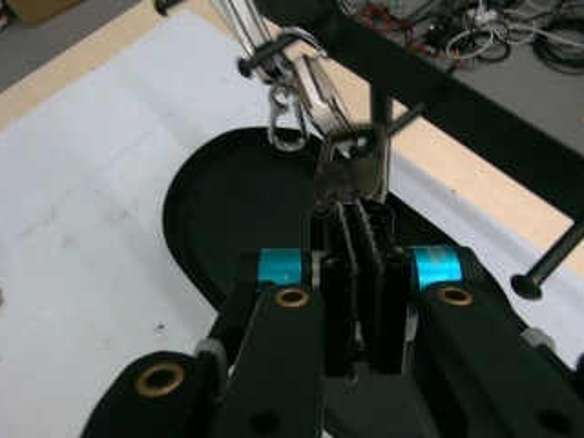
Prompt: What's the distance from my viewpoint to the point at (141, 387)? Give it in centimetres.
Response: 5.5 centimetres

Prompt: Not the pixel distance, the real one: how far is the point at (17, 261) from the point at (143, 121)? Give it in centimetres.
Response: 17.5 centimetres

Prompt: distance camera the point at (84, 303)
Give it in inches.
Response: 13.0 inches

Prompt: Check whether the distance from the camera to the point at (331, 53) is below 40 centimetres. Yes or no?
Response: yes

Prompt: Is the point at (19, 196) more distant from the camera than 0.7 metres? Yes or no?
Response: no

